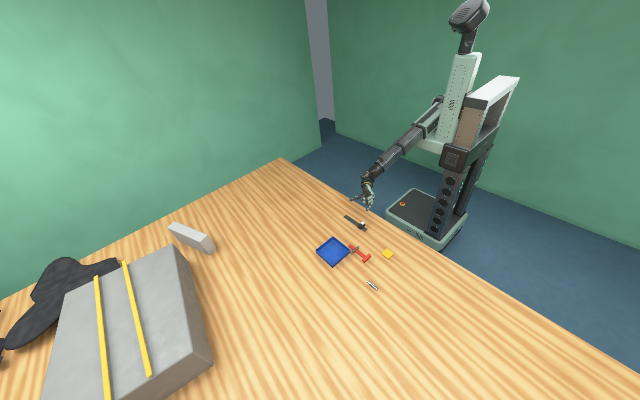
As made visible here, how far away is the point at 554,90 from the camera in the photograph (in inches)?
70.15

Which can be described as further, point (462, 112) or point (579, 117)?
point (579, 117)

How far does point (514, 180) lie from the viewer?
2.306 metres

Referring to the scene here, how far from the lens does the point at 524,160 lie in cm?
215.8

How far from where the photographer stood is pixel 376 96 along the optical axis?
9.934 feet

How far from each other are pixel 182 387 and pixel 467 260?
2.107m

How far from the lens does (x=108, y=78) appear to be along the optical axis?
5.979ft

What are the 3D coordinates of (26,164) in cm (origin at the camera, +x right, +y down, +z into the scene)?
(-221.5, -26.8, 174.3)

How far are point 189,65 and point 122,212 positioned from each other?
1.572 meters

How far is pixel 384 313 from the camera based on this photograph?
1034 millimetres

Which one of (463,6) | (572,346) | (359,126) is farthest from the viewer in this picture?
(359,126)

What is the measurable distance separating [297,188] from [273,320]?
961mm

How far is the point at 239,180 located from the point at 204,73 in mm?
1176

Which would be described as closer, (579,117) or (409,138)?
(409,138)

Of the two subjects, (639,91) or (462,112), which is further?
(639,91)

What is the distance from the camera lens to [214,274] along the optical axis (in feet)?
4.218

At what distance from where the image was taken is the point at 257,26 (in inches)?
92.31

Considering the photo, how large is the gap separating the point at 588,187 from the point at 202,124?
11.687 feet

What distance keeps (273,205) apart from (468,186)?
4.953 feet

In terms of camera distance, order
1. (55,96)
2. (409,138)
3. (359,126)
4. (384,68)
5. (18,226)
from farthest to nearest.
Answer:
(359,126), (384,68), (18,226), (55,96), (409,138)

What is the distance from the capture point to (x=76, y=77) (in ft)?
5.618

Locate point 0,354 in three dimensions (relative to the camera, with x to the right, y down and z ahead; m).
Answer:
(-1.496, 0.724, 1.081)

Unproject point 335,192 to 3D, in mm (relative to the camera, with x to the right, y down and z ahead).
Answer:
(114, -55, 1691)
